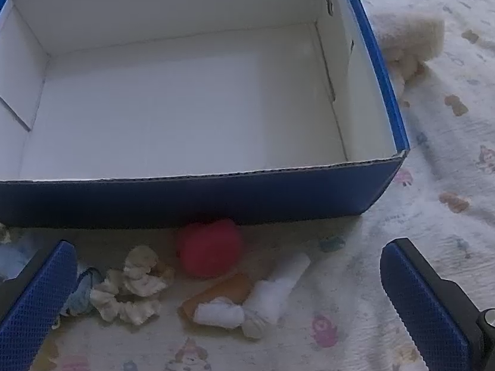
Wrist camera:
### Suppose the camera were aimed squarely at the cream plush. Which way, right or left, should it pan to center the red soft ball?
Left

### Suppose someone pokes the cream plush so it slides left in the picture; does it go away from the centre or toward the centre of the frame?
Toward the centre

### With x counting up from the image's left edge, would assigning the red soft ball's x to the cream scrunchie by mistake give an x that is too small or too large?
Too large

